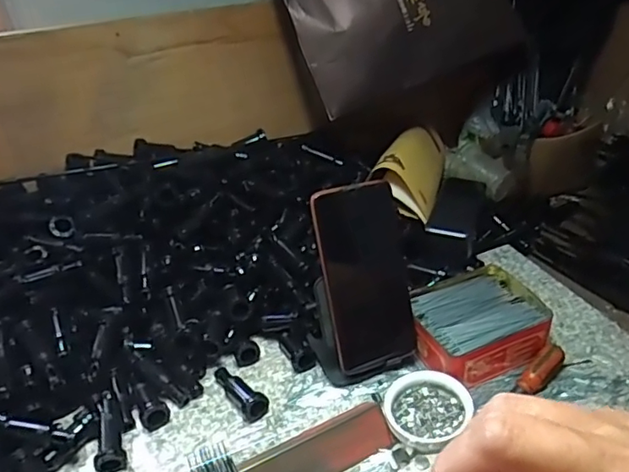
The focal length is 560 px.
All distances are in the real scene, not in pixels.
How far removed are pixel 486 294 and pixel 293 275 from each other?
209 millimetres

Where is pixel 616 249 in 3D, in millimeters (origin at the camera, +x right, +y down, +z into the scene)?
(387, 18, 683)

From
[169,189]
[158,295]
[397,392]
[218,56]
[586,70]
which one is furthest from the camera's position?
[586,70]

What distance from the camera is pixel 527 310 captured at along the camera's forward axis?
21.61 inches

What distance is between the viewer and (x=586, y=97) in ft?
2.918

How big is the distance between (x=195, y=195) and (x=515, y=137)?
0.437 metres

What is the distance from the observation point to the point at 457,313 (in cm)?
54.8

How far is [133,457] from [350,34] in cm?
48.4

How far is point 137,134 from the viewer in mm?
704

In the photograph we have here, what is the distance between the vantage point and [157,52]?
67.4 cm

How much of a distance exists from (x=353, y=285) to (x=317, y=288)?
17.35 inches

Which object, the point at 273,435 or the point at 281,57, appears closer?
the point at 273,435

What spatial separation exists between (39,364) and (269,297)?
21.4 cm

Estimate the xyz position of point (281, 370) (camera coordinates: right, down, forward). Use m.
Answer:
(-0.032, 0.132, 0.555)

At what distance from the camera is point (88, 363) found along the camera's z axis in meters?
0.543

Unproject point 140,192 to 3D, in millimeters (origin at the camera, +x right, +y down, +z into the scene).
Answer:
(-186, -47, 630)

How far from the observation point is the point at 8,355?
0.525 meters

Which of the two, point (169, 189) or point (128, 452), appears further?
point (169, 189)

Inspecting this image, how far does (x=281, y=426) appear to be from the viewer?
0.498m

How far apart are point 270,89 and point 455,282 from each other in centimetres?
35.4

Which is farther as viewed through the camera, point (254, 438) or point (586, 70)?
point (586, 70)

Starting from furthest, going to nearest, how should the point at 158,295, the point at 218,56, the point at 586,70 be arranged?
the point at 586,70, the point at 218,56, the point at 158,295

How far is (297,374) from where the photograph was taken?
548mm
